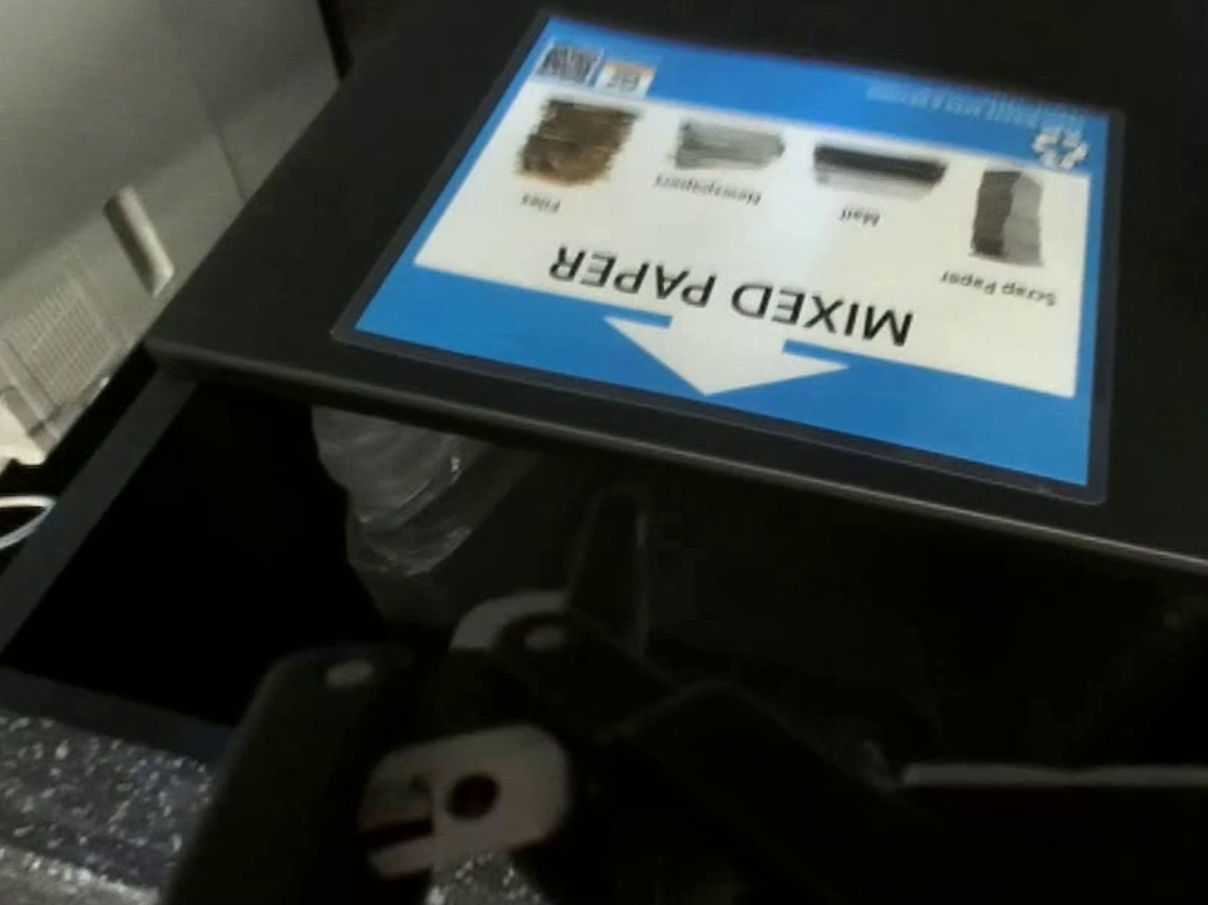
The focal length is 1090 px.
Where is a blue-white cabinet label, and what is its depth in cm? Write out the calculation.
Location: (767, 259)
Edge pixels: (452, 158), (1101, 309)
Span in the image = √((1101 - 452)² + (309 - 158)²) = 666 px
Actual span ≈ 28.3 cm
Distance = focal length · actual span / span in the image = 1090 · 28.3 / 666 = 46.3 cm
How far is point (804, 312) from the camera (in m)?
0.430
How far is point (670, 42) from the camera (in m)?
0.546
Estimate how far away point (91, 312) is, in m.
0.888
